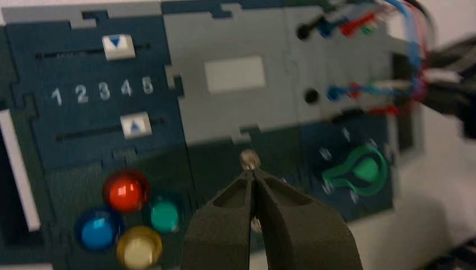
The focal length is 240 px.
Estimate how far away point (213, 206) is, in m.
0.089
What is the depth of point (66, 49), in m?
0.165
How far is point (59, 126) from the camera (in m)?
0.168
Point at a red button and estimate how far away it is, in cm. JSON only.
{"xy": [126, 190], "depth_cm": 17.4}
